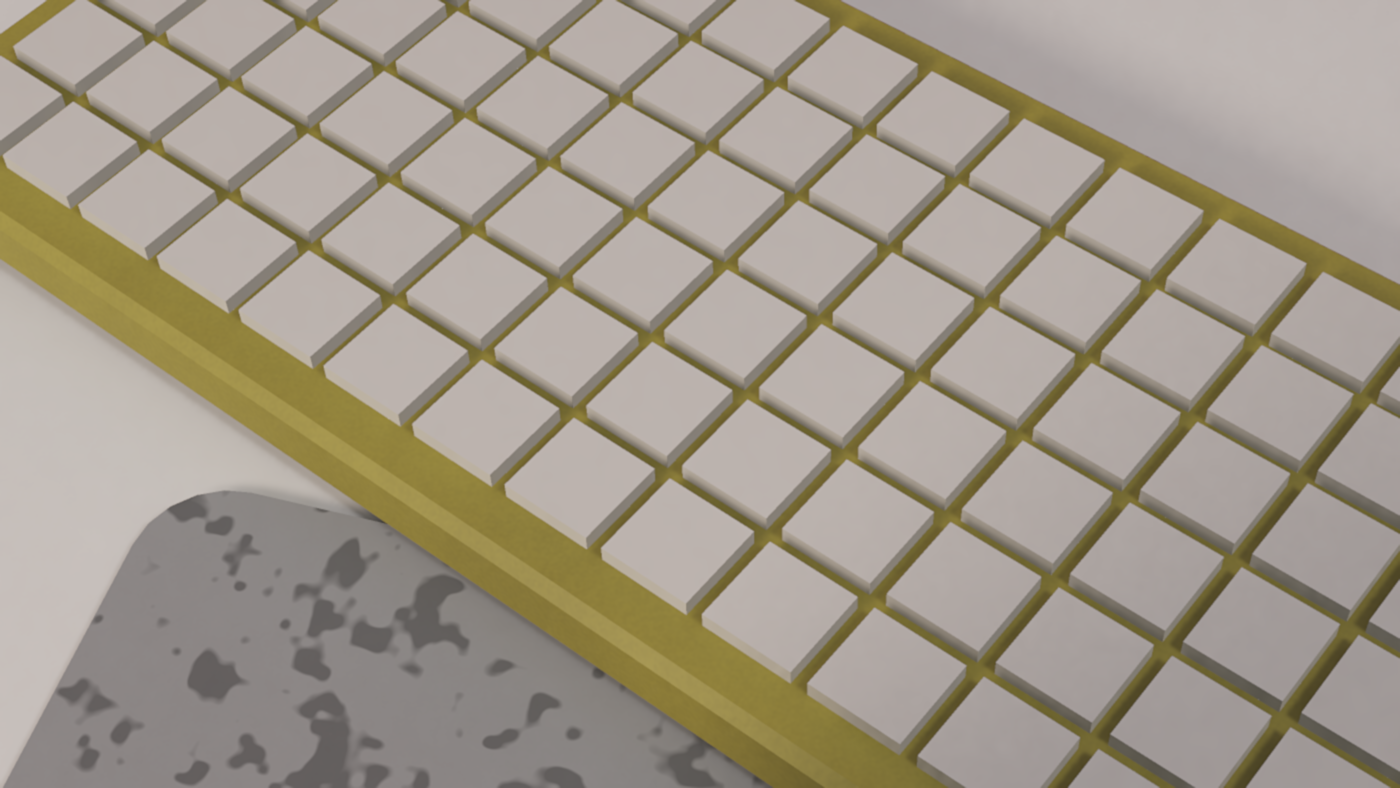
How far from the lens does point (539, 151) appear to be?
406 millimetres

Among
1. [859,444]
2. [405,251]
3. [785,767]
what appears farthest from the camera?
[405,251]

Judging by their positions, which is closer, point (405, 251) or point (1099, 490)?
point (1099, 490)

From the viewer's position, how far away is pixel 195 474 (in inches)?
15.24

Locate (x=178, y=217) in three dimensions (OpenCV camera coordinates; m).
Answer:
(-0.086, -0.029, 0.396)

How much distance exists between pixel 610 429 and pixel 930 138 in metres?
0.079

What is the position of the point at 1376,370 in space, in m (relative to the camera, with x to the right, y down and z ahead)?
(0.105, -0.004, 0.372)

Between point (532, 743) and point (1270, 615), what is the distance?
0.108 meters

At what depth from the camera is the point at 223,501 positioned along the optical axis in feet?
1.250

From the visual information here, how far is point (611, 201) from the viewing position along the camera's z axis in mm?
400

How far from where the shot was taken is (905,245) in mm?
389

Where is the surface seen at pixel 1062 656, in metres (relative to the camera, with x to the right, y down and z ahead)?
(0.051, 0.037, 0.339)

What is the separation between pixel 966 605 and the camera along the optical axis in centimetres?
34.4

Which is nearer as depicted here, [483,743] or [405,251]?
[483,743]

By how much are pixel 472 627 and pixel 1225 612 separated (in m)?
0.112

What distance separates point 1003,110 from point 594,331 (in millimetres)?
83

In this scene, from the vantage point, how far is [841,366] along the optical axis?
0.373m

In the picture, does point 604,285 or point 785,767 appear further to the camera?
point 604,285

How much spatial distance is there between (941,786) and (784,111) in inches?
5.11

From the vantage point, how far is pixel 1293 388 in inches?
14.46

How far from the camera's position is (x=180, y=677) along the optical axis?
1.184ft

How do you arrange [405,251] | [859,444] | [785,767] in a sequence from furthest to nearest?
1. [405,251]
2. [859,444]
3. [785,767]

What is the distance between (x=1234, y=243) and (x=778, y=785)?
0.118 metres
